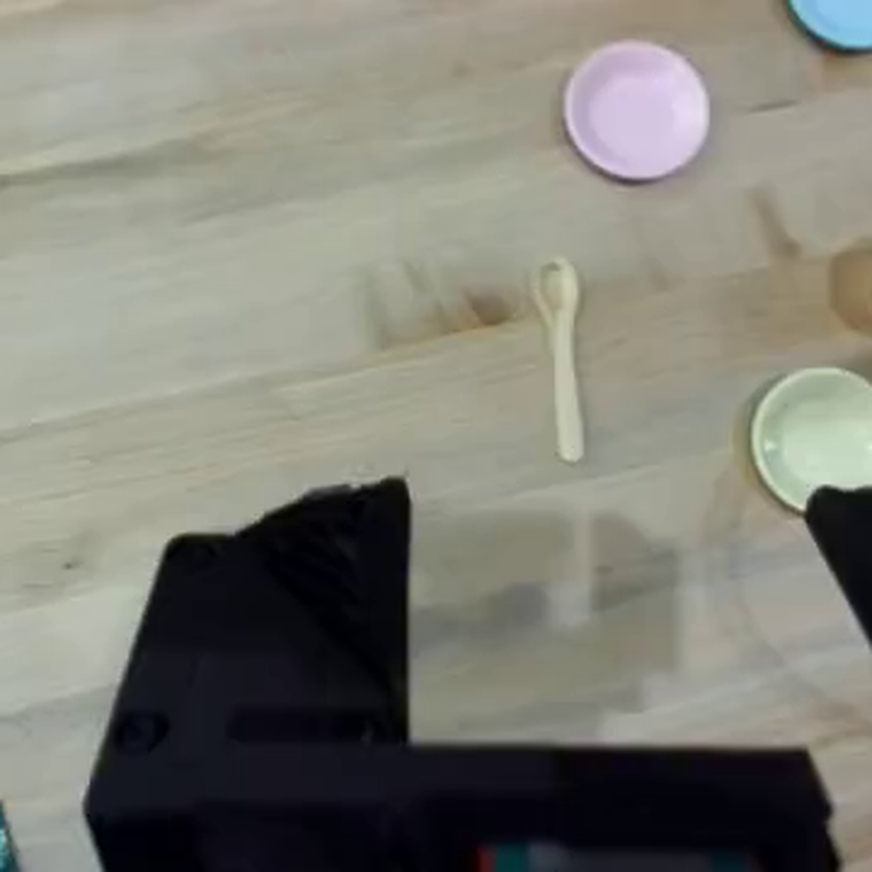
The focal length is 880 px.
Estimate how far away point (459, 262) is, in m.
0.475
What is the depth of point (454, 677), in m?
0.445
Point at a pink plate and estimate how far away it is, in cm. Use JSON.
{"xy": [638, 98], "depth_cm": 48.6}
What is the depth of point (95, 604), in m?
0.442
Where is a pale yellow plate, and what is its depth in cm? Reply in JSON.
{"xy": [824, 437], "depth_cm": 46.6}
